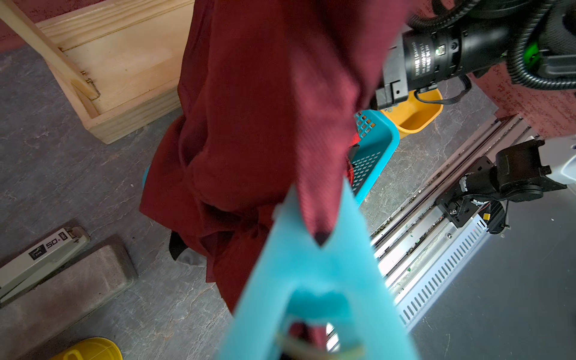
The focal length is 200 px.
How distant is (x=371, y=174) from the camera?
0.349 metres

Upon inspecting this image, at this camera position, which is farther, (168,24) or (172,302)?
(168,24)

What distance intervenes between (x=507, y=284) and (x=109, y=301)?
745 mm

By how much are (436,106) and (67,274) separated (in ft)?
2.403

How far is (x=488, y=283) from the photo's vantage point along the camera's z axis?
0.415 m

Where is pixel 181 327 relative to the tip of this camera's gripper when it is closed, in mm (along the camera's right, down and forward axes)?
(-165, 169, 222)

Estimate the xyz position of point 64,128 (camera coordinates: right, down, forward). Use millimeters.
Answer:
(-413, -88, 376)

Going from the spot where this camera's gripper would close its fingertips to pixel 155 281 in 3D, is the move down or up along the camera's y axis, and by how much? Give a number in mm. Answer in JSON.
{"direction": "down", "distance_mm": 107}

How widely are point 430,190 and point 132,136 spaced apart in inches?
25.25

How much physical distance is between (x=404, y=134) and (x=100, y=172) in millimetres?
598

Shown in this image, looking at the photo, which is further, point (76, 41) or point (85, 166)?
point (76, 41)

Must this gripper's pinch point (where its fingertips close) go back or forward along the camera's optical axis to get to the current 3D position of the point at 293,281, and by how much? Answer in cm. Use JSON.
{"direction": "back", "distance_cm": 3.1}

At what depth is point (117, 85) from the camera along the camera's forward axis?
0.411m

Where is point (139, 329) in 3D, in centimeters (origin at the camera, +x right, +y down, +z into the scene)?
(-22.4, 21.6, 30.9)

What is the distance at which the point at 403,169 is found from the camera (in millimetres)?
464

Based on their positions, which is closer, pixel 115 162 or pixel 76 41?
pixel 115 162

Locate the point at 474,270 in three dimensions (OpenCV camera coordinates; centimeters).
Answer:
(39.3, 17.8, 41.9)

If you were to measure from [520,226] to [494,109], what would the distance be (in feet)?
1.018

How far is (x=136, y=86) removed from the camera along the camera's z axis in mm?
417

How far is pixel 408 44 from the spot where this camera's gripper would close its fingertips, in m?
0.222

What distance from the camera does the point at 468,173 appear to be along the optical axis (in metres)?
0.467

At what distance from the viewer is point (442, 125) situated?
0.521 meters

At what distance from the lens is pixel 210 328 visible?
0.323 m

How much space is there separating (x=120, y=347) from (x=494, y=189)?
0.680 metres

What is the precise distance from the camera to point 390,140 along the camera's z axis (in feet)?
1.228

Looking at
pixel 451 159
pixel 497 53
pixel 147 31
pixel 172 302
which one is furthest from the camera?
pixel 451 159

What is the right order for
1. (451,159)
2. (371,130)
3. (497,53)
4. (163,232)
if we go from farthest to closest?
(451,159) → (371,130) → (163,232) → (497,53)
